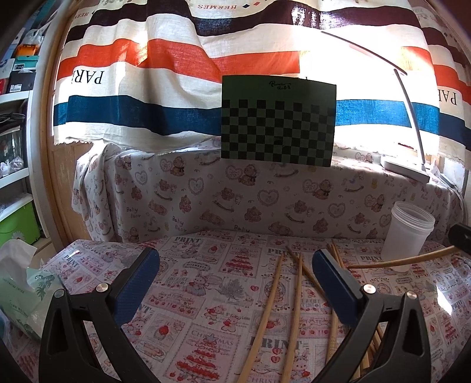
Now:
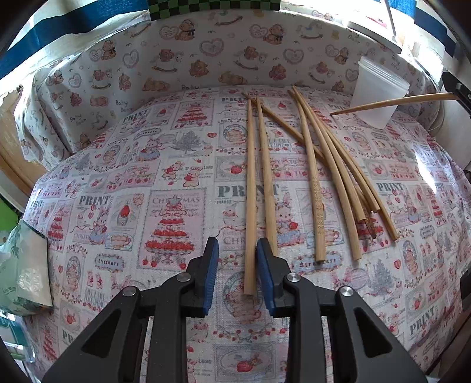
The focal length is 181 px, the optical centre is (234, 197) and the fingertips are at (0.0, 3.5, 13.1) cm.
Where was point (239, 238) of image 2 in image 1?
[258, 378]
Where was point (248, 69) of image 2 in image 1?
[296, 222]
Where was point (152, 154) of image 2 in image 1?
[198, 290]
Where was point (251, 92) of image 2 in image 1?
[295, 245]
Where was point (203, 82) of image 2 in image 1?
[254, 227]
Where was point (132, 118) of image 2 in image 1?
[184, 241]
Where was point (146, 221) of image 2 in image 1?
[182, 345]
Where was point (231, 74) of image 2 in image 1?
[280, 225]
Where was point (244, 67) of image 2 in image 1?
[292, 220]
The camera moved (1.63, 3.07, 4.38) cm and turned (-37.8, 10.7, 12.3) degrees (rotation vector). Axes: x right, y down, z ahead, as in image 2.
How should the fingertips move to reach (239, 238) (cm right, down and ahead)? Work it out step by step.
Same point in image 1: (258, 378)
Lens distortion: too large to triangulate
Depth ≈ 13.5 cm
Right of the camera = (x - centre x) · depth / focal length = (239 - 234) · 13.5 / 181 = 0.4 cm
Down from the camera = (y - centre y) · depth / focal length = (238 - 197) · 13.5 / 181 = 3.1 cm
From the fingertips = (right, down, depth) - fingertips = (0.4, 3.1, 13.5) - (0.0, 3.5, 13.1) = (0.4, -0.4, 0.4) cm
Between the fingers? maybe
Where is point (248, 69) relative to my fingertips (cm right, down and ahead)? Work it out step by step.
Same point in image 1: (296, 222)
Lens distortion: too large to triangulate
Depth ≈ 24.3 cm
Right of the camera ≈ 2.4 cm
Down from the camera ≈ -20.9 cm
From the fingertips = (right, down, depth) - fingertips = (2.4, -20.9, 24.3) - (0.0, 3.5, 13.1) = (2.4, -24.4, 11.2) cm
Between the fingers? no
